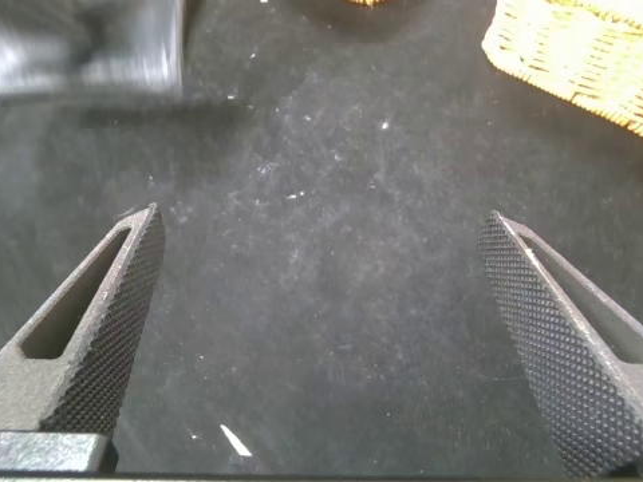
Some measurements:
How much distance separates the camera from the pouch located at (78, 55)? Round it. Reply in plain English.
Answer: About 0.24 m from the camera.
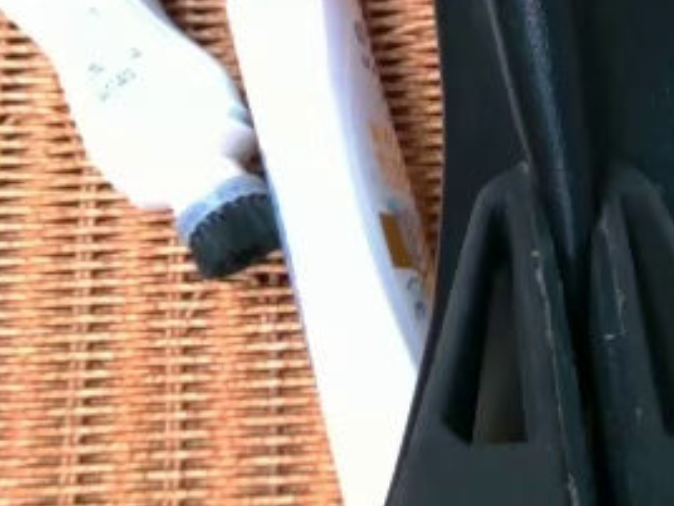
How much distance separates the camera from the point at (111, 124)? Round it. Reply in plain English.
Answer: About 0.22 m from the camera.
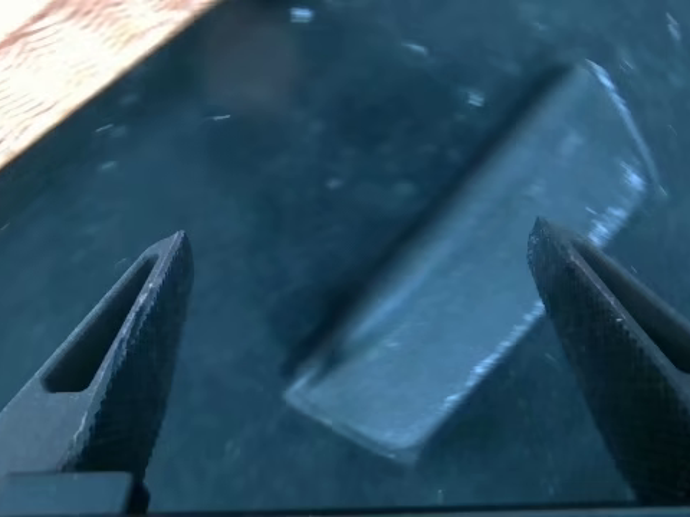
How much distance separates the camera from the pouch located at (476, 287)? Round it. Reply in plain English.
Answer: About 0.19 m from the camera.
